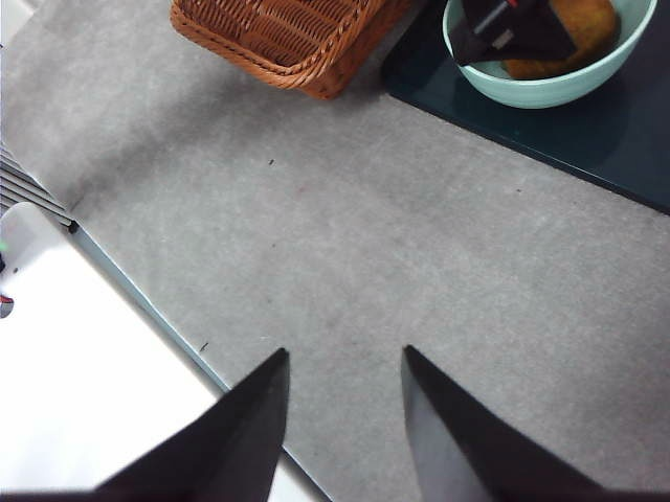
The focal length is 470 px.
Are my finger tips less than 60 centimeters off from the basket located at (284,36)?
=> Yes
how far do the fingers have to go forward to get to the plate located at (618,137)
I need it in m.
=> 0.200 meters.
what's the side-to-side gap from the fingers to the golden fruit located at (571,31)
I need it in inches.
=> 5.3 inches to the right, approximately.
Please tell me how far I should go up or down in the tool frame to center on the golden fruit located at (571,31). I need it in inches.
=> Move 3.6 inches up.
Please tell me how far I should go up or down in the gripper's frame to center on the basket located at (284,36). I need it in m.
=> Go 0.097 meters up.
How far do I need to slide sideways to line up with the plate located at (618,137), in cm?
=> That's 17.3 centimeters to the right.
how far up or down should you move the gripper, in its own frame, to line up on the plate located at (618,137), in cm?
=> Go 3.0 centimeters up.
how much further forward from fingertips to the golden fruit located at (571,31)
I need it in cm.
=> I'd say 20.4 centimeters.
